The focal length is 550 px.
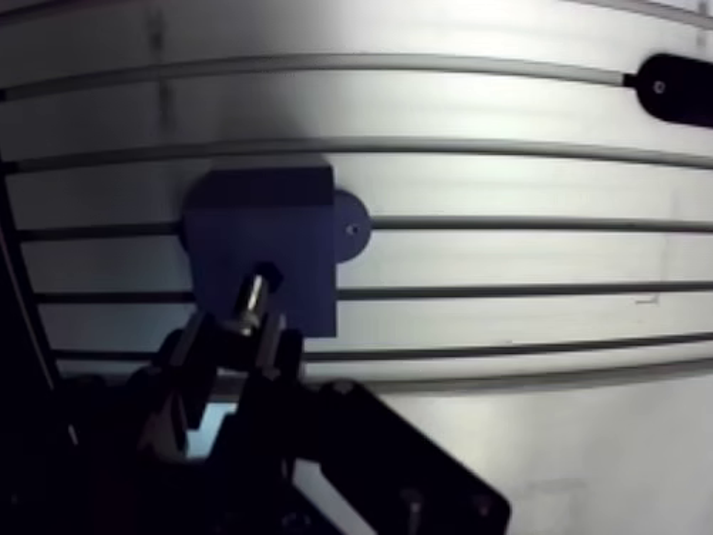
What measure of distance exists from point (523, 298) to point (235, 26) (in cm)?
25.8

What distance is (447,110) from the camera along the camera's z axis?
0.311 m

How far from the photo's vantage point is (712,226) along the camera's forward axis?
1.167 feet

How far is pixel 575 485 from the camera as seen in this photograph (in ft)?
1.476

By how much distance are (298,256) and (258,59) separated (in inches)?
4.80

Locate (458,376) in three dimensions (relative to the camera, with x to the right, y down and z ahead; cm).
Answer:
(7.7, 8.1, 39.8)

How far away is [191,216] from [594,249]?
265 millimetres

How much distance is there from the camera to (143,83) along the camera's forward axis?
0.293 m

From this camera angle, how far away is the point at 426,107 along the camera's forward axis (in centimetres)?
31.0

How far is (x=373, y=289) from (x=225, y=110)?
0.499 ft

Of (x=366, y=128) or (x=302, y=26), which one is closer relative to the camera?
(x=302, y=26)

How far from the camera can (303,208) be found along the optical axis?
0.858 ft

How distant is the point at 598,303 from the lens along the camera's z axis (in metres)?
0.376

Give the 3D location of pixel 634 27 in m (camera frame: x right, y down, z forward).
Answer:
(0.176, -0.151, 0.288)

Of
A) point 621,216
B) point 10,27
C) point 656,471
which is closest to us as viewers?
point 10,27

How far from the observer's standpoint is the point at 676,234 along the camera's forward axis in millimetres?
353

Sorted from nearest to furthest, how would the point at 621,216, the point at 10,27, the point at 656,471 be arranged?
the point at 10,27
the point at 621,216
the point at 656,471

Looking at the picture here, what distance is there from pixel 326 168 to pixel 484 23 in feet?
0.419

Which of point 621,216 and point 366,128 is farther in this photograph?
point 621,216

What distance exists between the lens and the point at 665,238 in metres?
0.354

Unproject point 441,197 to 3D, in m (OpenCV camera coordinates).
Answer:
(0.053, -0.044, 0.335)

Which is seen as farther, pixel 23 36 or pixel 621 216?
pixel 621 216

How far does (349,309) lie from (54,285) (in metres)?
0.212
